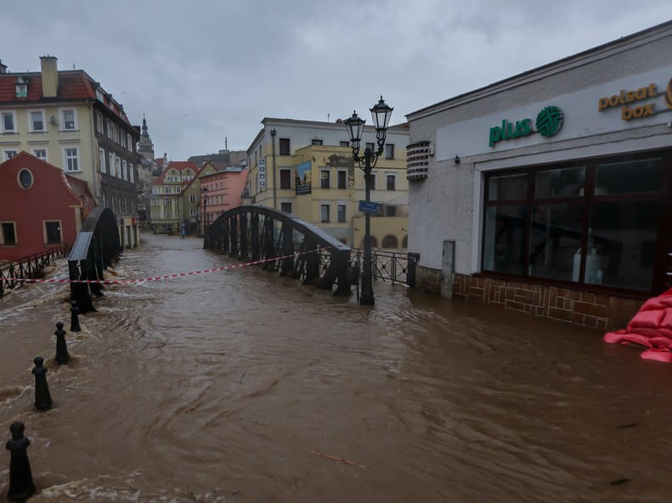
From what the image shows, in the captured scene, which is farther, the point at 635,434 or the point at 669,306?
the point at 669,306

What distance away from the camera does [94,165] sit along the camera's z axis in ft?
92.0

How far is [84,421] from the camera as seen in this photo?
13.1ft

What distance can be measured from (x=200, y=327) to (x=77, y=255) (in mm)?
3593

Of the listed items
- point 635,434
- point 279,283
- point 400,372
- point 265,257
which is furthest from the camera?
point 265,257

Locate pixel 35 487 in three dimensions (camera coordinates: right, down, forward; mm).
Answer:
(-2280, 1789, 2853)

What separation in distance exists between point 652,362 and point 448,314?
346 centimetres

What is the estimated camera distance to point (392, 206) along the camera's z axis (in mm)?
34643

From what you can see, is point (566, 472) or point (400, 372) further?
point (400, 372)

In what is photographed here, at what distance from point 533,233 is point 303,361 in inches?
228

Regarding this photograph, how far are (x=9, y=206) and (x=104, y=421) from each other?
2381 centimetres

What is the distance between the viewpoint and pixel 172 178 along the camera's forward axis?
72885 millimetres

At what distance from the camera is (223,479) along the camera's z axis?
3185mm

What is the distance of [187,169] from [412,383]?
7489cm

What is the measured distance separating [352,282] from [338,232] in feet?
80.4

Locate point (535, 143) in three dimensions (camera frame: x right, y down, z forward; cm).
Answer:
(384, -211, 856)

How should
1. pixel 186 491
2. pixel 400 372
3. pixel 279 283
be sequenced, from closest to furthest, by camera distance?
1. pixel 186 491
2. pixel 400 372
3. pixel 279 283

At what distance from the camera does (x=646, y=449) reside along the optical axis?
12.7 feet

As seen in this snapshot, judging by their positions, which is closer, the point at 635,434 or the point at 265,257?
the point at 635,434

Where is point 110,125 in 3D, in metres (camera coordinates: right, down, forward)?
(-18.83, -10.47, 32.47)

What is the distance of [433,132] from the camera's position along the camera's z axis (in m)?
10.7

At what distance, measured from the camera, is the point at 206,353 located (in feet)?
20.3

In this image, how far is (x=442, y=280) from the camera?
10731 mm
